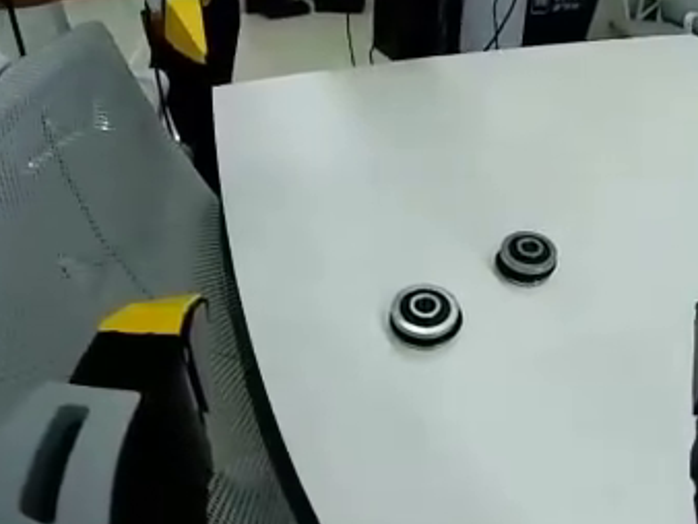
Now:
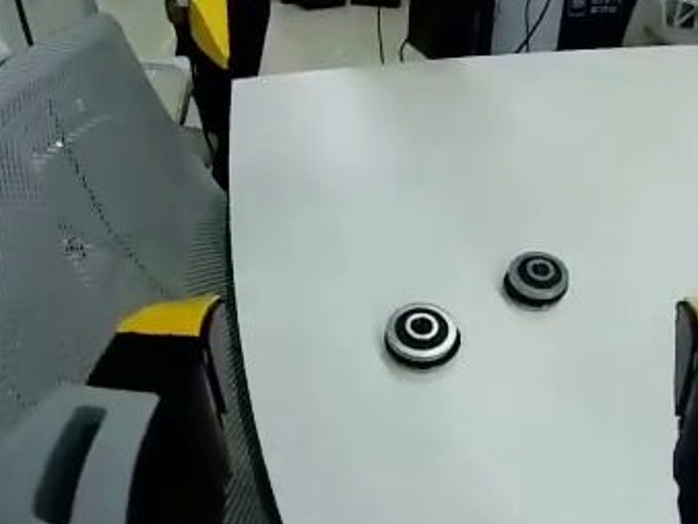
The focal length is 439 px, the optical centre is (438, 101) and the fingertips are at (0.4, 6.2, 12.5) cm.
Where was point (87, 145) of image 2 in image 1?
[76, 153]
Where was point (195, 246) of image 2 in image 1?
[187, 249]
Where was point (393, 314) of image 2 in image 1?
[396, 295]
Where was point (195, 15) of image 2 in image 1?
[170, 19]
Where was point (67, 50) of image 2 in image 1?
[62, 57]
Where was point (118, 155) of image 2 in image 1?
[111, 161]
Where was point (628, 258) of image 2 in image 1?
[611, 236]
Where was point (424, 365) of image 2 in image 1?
[428, 342]
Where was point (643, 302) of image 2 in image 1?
[634, 276]
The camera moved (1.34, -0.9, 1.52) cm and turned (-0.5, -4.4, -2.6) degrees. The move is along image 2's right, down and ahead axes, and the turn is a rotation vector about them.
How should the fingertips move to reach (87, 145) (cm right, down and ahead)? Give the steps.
Match in image 1: (76, 153)
Lens distortion: too large to triangulate
Depth ≈ 19.1 cm
Right of the camera ≈ -20.1 cm
Down from the camera ≈ 2.5 cm
From the fingertips = (right, down, depth) - fingertips = (-20.1, 2.5, 19.1) - (0.4, 6.2, 12.5) = (-20.5, -3.7, 6.6) cm
Between the fingers? no
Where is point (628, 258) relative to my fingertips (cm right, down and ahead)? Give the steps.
Match in image 1: (611, 236)
Lens distortion: too large to triangulate
Depth ≈ 31.1 cm
Right of the camera ≈ 15.2 cm
Down from the camera ≈ 12.6 cm
From the fingertips = (right, down, depth) - fingertips = (15.2, 12.6, 31.1) - (0.4, 6.2, 12.5) = (14.8, 6.4, 18.6) cm
Between the fingers? no
